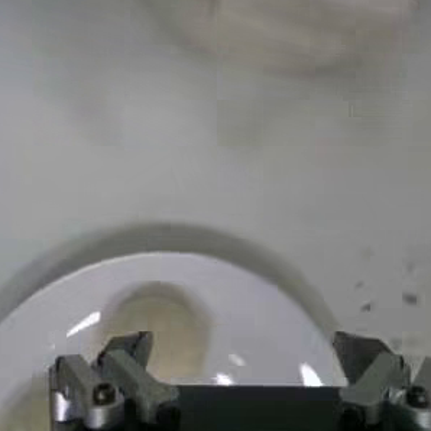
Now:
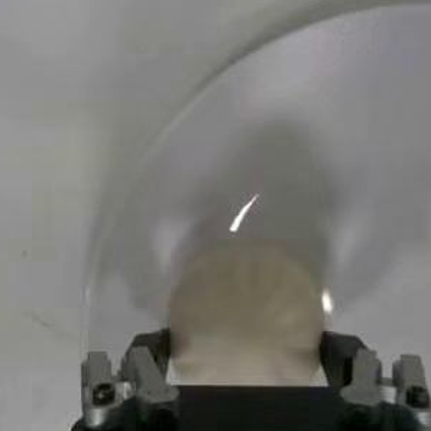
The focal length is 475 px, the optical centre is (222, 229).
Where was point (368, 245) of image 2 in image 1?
hidden
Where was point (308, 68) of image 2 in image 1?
[96, 281]
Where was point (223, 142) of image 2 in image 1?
[40, 326]
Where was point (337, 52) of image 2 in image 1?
[113, 272]
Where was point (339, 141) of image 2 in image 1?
[119, 322]
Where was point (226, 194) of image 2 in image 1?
[43, 358]
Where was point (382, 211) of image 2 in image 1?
[149, 365]
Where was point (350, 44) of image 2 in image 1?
[121, 267]
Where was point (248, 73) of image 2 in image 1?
[56, 285]
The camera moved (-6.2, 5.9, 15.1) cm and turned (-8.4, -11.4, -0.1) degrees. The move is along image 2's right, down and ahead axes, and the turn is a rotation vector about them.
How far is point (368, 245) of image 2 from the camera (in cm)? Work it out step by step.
Same point in image 1: hidden, so can't triangulate
Depth by eye ≈ 24.1 cm
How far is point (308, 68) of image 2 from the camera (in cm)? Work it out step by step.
Same point in image 1: (96, 281)
Lens distortion: small
Corrected for the turn = (96, 281) rotated by (8.4, 11.4, 0.1) degrees = (194, 210)
Parallax in y = 210 - 68 = 142 px
Pixels from centre = 210 - 229 = -19 px
Depth = (focal length · move down - pixels from centre · move ahead) / parallax = (475 · 5.9 - (-19) · 15.1) / 142 = (2802.5 - (-286.9)) / 142 = 3089.4 / 142 = 21.8 cm
